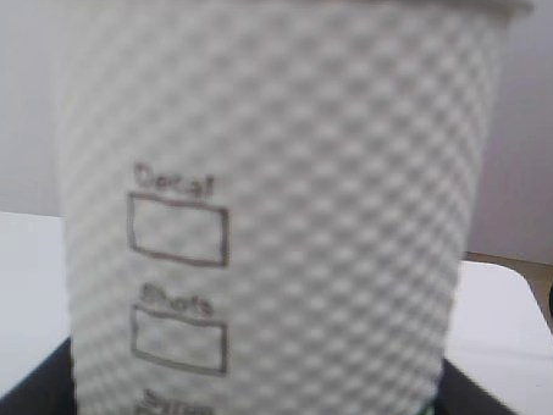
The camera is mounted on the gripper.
<question>What's the distance between the spot at 541,89 and the cup located at 271,255? In inches, please. Return JSON.</question>
<answer>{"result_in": 62.5}</answer>
<question>What depth does the camera see the cup located at 271,255 at? In inches, please. Return JSON.</question>
<answer>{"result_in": 2.7}</answer>
<question>Find the real distance, not the image one, between the spot at 297,319 and the spot at 227,236. In inches, please. Return JSON.</question>
<answer>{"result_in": 0.5}</answer>
<question>What is the distance between the camera and the spot at 227,236? In inches, please. Return JSON.</question>
<answer>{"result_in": 2.7}</answer>
<question>Is the spot at 144,87 farther from the camera than the spot at 463,289, or is it the other way around? Return JSON.</question>
<answer>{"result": "spot at 463,289"}</answer>
<question>Need depth of the spot at 110,263 from the camera. In inches, please. Return JSON.</question>
<answer>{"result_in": 2.9}</answer>
<question>What is the depth separation between the spot at 297,319 and the spot at 541,89, the farther of the two? In inches, please. Return JSON.</question>
<answer>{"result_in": 56.2}</answer>
<question>Need depth of the spot at 25,403 from the camera. In inches, please. Return JSON.</question>
<answer>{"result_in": 3.4}</answer>
